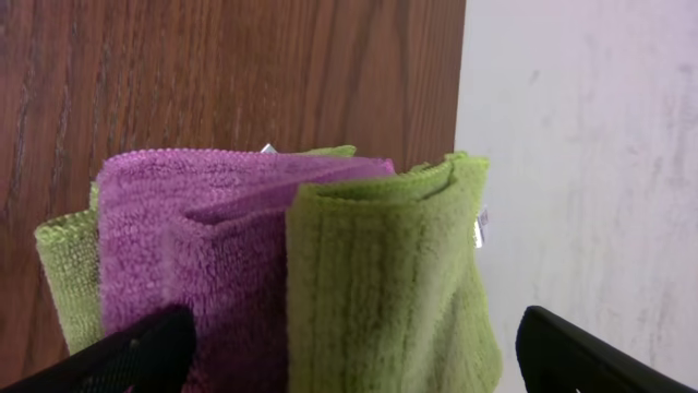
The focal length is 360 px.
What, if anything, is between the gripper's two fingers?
Folded purple and green cloths
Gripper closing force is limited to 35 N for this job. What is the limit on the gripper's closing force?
The closing force is limited to 35 N.
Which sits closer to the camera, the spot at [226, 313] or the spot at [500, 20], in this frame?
the spot at [226, 313]
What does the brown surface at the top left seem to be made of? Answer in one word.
Wood
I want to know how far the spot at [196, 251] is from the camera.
0.097 m
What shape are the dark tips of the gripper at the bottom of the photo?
They are rounded at the ends.
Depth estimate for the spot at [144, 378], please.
0.076 m
